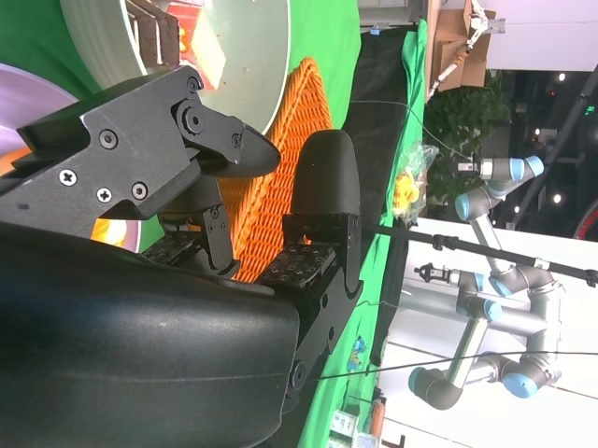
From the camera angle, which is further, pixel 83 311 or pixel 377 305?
pixel 377 305

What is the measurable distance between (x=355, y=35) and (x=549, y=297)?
1.372 metres

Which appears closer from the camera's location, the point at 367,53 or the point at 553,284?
the point at 367,53

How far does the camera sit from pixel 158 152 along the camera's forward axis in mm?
107

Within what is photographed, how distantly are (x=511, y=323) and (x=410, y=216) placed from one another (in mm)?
755

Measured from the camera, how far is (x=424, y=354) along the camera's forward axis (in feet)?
5.746

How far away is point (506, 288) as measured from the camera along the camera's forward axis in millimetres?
1558

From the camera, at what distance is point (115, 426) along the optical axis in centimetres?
6.7

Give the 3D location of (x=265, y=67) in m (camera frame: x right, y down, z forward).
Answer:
(-0.037, -0.152, 0.354)

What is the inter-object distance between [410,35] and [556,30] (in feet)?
4.771

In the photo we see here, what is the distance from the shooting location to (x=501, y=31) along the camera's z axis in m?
2.018

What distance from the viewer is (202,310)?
81mm

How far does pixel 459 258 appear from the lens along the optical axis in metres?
1.891

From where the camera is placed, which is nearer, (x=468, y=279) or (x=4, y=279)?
(x=4, y=279)

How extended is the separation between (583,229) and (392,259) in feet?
15.509

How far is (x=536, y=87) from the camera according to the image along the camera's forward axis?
4.817 meters

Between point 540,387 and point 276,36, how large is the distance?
63.93 inches

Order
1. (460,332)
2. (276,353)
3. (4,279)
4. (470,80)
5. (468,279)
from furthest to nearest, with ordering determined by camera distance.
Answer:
(470,80) → (460,332) → (468,279) → (276,353) → (4,279)

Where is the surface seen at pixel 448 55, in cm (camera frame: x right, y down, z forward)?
(83.6, -96.4, 206.8)

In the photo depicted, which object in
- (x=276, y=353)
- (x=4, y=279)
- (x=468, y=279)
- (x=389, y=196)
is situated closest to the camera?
(x=4, y=279)

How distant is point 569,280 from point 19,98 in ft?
6.793

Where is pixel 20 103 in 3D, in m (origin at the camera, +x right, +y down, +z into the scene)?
(-0.164, -0.069, 0.207)

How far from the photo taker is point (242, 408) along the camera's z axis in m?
0.091
